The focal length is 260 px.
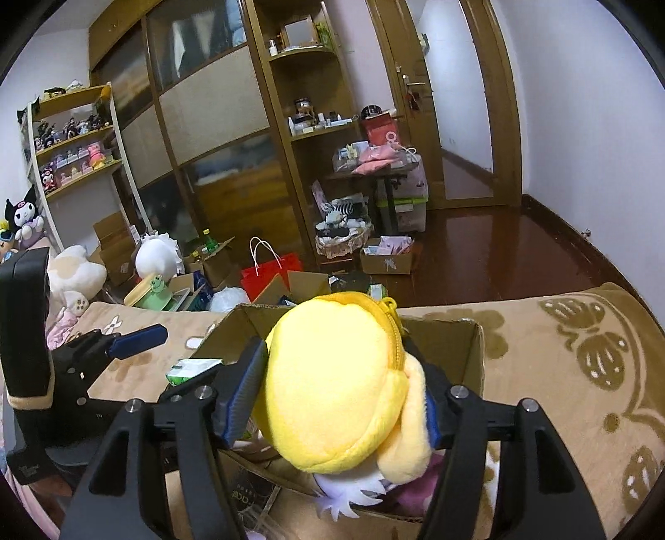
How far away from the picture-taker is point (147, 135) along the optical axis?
1.113 metres

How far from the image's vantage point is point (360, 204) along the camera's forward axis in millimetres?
1338

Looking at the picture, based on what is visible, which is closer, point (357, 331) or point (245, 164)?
point (357, 331)

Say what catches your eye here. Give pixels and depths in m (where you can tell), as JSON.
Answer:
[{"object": "yellow-hooded plush doll", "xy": [333, 382], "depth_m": 0.090}, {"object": "tissue pack", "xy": [191, 370]}, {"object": "box", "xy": [449, 345], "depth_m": 0.188}]

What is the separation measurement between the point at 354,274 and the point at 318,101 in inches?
37.05

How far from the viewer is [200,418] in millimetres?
62

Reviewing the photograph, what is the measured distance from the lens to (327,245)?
3.900 ft

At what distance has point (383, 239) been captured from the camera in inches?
48.77

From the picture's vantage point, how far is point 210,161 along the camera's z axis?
1271mm

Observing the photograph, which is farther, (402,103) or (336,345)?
(402,103)

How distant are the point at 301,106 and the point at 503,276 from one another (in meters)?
1.327

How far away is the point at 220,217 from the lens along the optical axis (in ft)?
4.757

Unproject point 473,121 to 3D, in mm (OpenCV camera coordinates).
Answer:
(970, -1059, 1328)

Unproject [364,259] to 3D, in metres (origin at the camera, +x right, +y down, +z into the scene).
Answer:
(0.150, -0.076, 1.171)

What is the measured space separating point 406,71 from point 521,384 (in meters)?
1.779

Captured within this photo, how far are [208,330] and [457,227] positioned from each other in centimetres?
154.0

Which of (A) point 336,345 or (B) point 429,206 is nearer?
(A) point 336,345

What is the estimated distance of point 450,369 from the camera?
203 millimetres
